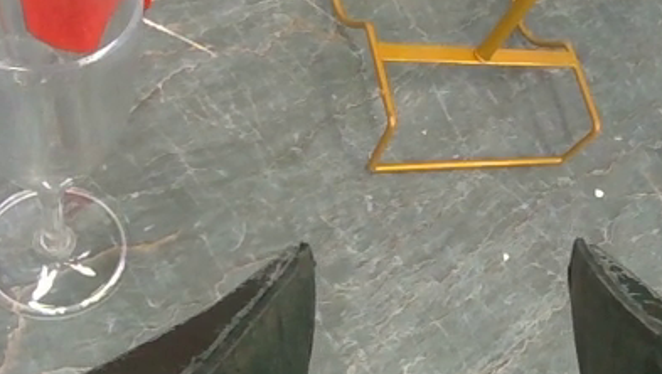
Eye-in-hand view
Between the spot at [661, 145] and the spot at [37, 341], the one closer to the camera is the spot at [37, 341].
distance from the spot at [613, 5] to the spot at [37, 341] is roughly 0.487 metres
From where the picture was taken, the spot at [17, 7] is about 0.230 metres away.
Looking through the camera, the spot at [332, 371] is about 0.397 metres away.
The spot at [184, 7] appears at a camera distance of 0.464 metres.
